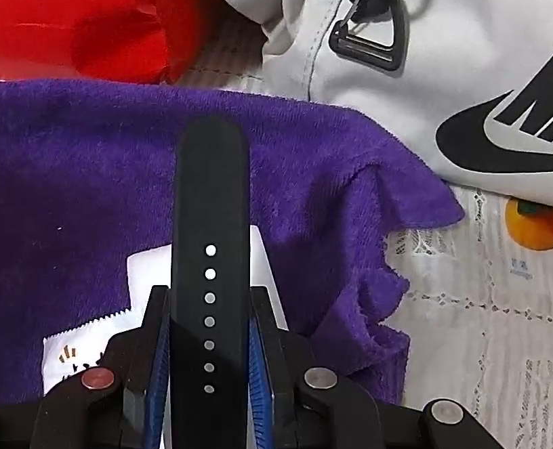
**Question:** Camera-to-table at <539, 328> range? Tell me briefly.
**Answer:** 18.2 cm from the camera.

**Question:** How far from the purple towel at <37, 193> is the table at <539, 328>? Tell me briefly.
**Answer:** Estimated: 26.5 cm.

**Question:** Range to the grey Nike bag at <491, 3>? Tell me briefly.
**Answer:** Close to 13.3 cm.

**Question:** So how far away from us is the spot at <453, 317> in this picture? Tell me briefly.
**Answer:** It's about 18.1 cm away.

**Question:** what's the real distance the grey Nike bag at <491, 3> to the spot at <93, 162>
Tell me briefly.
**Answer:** Just about 19.6 cm.

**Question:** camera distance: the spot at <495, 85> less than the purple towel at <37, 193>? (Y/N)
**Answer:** Y.

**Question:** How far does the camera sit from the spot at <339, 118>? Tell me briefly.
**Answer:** I'd say 18.0 cm.

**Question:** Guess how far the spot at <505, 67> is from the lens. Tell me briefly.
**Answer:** 14.7 cm, roughly.

